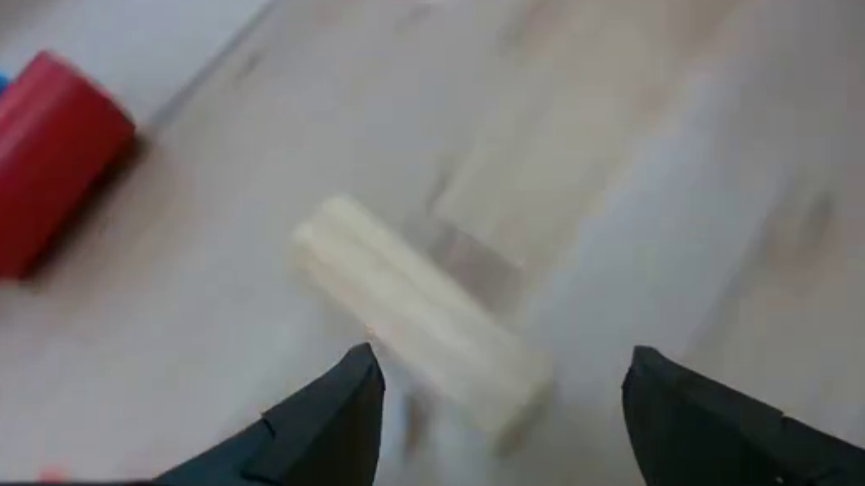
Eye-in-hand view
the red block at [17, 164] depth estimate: 14cm
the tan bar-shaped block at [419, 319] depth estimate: 14cm
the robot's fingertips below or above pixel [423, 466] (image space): Above
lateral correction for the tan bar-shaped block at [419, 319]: Left
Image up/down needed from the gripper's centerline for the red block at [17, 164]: Up
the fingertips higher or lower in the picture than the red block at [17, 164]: Lower
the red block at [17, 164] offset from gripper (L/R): Left 12cm
